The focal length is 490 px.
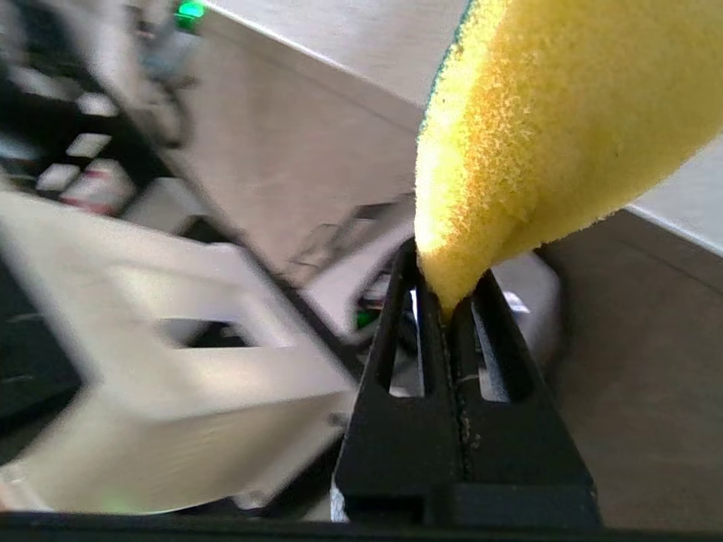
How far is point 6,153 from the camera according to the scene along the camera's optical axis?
472 millimetres

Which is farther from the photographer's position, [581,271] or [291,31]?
[581,271]

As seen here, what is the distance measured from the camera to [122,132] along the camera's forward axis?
0.502 meters

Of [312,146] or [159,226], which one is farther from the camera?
[312,146]

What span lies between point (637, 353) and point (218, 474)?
1.011 m

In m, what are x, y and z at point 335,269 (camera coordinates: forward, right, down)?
(1.132, -0.059, -0.005)

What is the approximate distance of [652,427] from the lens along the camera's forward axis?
3.327 feet

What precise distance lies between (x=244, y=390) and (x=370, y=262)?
32.57 inches

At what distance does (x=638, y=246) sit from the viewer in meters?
0.998

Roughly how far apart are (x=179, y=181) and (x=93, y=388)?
1.053ft

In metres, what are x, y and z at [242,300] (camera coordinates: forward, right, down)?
(0.384, -0.092, 0.023)

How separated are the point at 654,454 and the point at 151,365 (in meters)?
1.141

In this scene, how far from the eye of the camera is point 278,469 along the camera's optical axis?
365 millimetres

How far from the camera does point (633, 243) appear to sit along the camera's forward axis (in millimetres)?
1001

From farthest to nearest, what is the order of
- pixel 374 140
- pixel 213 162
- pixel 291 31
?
pixel 213 162 → pixel 374 140 → pixel 291 31

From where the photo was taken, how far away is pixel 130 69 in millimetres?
1775

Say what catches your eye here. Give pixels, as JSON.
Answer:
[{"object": "yellow sponge", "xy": [571, 120]}]

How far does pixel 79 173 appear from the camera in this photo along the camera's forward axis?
508mm
